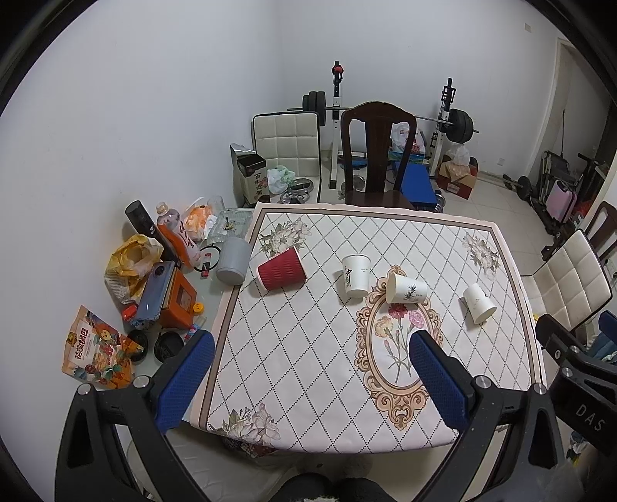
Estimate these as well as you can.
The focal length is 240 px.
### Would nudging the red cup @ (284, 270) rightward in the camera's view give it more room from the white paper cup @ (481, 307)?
no

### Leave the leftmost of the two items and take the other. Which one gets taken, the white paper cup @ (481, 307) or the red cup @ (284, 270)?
the white paper cup

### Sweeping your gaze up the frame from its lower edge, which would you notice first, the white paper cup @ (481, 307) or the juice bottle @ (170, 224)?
the white paper cup

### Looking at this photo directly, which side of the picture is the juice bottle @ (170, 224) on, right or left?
left

